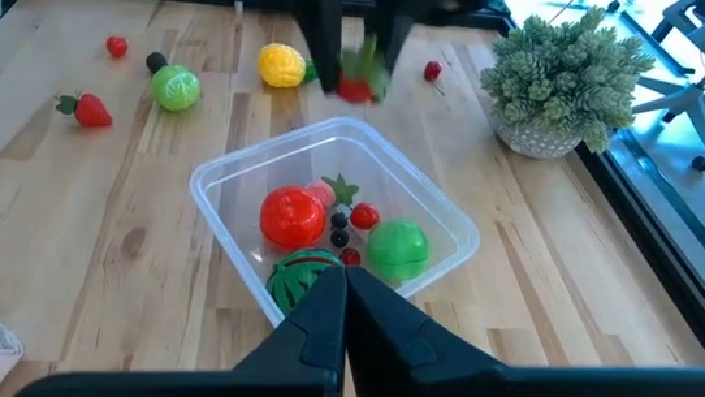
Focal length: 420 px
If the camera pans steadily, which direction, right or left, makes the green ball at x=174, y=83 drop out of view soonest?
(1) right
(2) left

(1)

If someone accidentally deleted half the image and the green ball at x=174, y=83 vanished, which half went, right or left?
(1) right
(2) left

(2)

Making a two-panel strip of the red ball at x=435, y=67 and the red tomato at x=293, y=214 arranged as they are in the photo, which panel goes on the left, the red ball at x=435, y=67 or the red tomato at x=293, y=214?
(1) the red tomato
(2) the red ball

(1)

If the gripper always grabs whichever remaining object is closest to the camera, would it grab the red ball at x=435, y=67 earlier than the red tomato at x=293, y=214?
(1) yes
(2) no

(2)

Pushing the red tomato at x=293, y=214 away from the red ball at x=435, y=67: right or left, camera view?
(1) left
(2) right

(1)

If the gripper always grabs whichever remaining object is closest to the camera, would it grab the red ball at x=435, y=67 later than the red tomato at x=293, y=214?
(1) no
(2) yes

(2)

